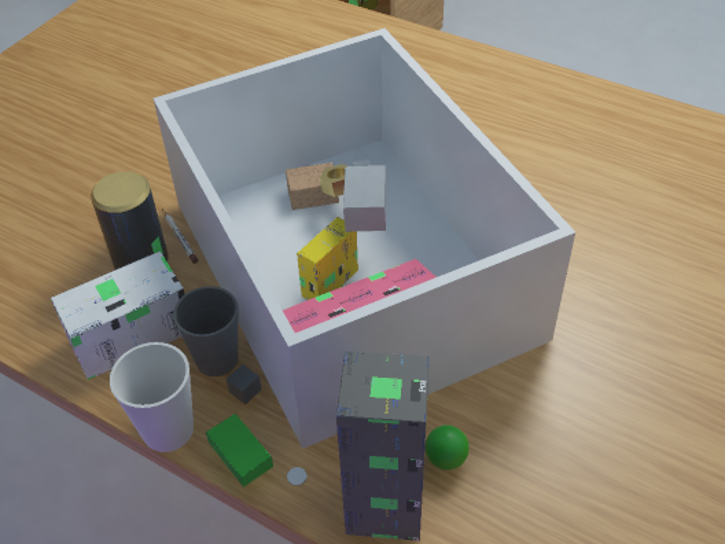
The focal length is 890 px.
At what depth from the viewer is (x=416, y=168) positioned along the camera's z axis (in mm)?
1142

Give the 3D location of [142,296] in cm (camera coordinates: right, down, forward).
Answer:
(-23.4, 2.6, 94.7)

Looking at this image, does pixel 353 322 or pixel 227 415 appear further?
pixel 227 415

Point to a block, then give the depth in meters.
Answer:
(239,449), 0.882 meters

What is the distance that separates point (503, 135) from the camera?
1224 mm

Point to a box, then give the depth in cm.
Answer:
(120, 312), 93.3 cm

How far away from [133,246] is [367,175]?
0.278 metres

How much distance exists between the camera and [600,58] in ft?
8.099

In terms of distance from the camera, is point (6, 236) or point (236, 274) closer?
point (236, 274)

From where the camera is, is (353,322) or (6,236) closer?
(353,322)

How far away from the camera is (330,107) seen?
3.734 feet

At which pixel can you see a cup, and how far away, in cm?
(208, 319), 96.9 cm

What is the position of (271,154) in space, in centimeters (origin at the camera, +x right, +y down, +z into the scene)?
(-11.8, -15.1, 114.6)

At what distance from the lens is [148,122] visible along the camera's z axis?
1262 millimetres

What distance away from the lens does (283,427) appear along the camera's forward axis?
36.30 inches

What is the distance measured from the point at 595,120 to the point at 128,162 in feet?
2.114

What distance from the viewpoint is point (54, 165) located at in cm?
120.5

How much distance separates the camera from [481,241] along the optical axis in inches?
40.98

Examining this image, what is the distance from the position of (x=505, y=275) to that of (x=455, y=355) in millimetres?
108

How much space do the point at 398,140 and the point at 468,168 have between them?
0.610 ft
